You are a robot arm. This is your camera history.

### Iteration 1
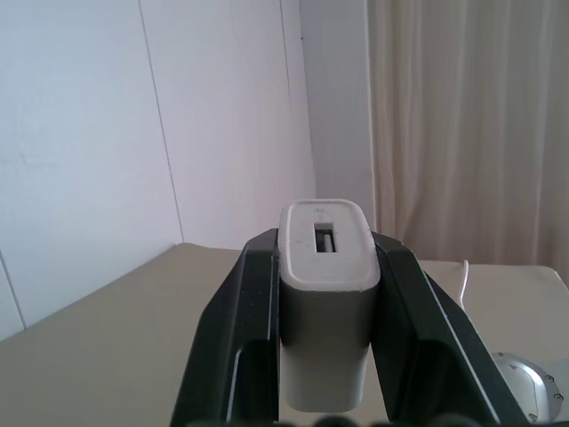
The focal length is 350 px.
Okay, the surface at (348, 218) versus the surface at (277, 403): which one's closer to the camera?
The surface at (277, 403).

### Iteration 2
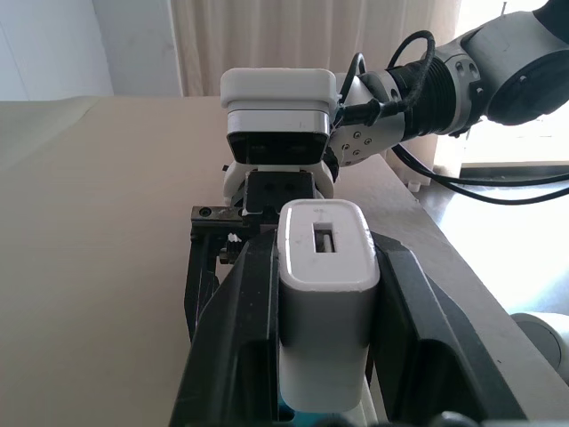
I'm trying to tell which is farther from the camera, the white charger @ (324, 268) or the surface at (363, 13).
The surface at (363, 13).
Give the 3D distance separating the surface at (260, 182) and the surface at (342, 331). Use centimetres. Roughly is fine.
13 cm.

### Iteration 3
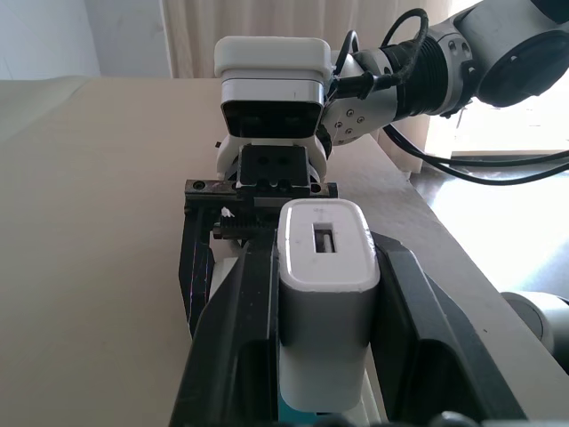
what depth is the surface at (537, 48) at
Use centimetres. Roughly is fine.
24 cm.
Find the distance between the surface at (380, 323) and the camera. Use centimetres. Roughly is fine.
7 cm.
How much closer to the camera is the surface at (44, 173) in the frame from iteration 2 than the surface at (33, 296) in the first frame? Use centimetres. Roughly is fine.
21 cm.
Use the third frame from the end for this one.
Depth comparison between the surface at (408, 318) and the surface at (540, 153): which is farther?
The surface at (540, 153).
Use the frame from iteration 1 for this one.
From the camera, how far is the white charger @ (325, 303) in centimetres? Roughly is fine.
7 cm.
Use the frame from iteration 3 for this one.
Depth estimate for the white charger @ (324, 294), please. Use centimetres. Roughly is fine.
7 cm.
